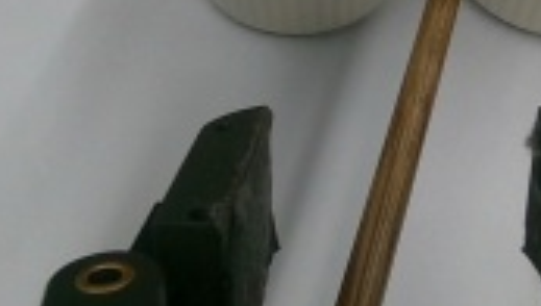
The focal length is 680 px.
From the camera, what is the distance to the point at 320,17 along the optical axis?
24.8 centimetres

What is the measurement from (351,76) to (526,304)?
0.101 meters

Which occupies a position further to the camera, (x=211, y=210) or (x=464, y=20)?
(x=464, y=20)

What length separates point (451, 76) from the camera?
249 mm

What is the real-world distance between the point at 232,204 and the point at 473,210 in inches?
6.53

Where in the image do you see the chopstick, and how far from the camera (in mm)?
(426, 54), 117 mm

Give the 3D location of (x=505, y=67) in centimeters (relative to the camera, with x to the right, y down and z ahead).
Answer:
(8.9, -3.3, 24.8)

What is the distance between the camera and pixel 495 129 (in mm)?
238

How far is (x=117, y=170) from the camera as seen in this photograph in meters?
0.247

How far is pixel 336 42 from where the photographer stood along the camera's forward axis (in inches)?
10.23

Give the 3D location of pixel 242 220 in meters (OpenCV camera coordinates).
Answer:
(-0.003, 0.008, 0.082)

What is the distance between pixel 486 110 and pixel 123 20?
14.6 cm

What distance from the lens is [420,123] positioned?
0.102m

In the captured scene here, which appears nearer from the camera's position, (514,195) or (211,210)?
(211,210)

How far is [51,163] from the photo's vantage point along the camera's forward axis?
0.251 m

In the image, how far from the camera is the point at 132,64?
26.5 cm

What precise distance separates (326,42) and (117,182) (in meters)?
0.093
